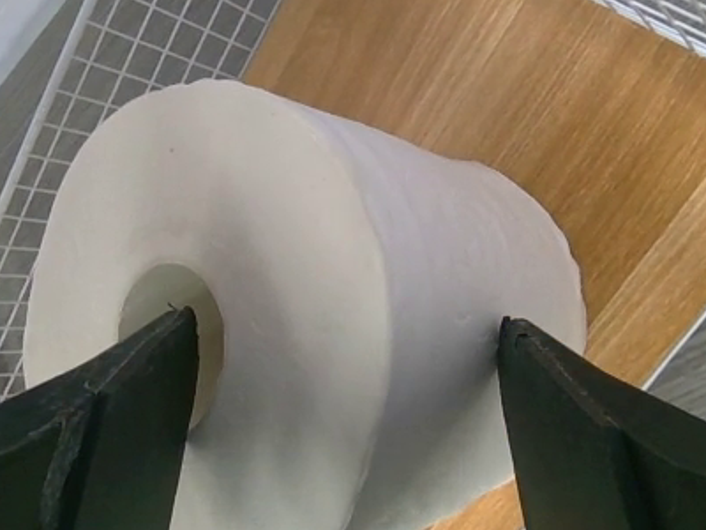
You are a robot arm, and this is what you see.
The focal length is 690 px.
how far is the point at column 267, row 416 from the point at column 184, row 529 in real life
3.3 cm
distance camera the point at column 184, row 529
13.8 cm
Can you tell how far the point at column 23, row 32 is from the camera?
43.0 cm
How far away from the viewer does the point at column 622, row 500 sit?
8.1 cm
